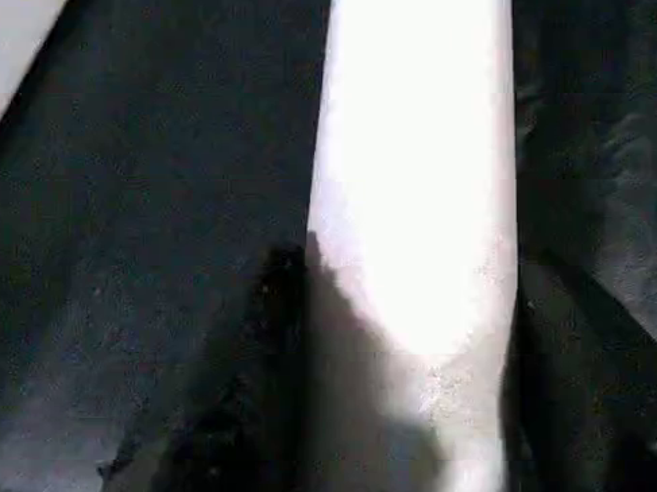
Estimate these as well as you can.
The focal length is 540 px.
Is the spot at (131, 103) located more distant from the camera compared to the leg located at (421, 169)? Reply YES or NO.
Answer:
YES
